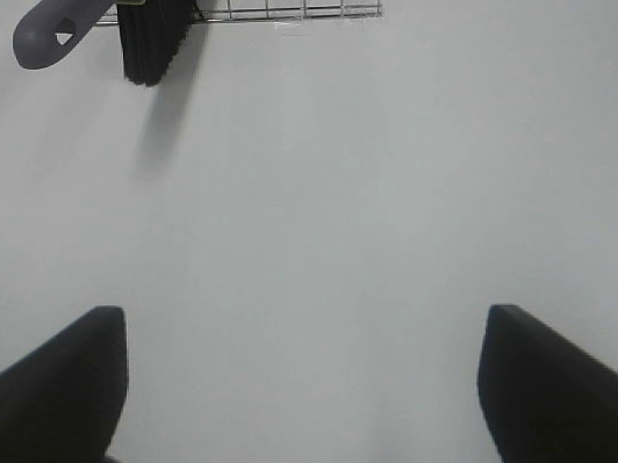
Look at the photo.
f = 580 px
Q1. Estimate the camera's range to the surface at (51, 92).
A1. ~0.511 metres.

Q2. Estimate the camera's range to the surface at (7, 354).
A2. ~0.373 metres.

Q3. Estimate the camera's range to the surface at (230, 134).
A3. ~0.476 metres.

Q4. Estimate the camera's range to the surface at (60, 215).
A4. ~0.433 metres.

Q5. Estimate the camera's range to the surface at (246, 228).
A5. ~0.422 metres.

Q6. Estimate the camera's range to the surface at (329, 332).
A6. ~0.374 metres.

